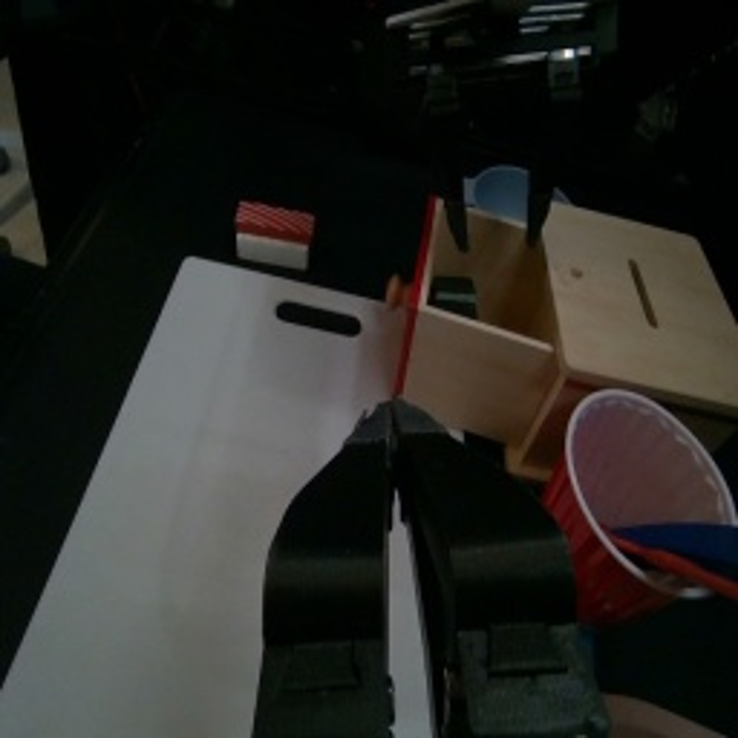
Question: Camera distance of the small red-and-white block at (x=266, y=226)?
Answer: 15.6 inches

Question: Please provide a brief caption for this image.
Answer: Robot gripper above a dim tabletop workspace

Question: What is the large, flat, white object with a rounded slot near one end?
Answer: A cutting board

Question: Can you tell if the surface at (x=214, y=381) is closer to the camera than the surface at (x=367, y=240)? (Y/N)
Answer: Y

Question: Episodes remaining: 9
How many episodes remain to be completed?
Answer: There are 9 episodes remaining.

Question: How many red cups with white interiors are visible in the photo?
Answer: There is one red cup with a white interior.

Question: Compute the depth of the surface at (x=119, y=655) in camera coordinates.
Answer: 9.2 inches

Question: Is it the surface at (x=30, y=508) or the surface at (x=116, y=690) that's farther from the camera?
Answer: The surface at (x=30, y=508)

